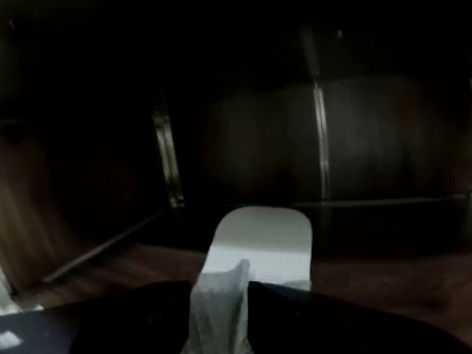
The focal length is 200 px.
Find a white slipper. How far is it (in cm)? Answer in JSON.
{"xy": [256, 240], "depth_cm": 20.9}
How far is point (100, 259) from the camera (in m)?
0.28
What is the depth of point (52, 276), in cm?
22.8
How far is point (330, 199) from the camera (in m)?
0.36
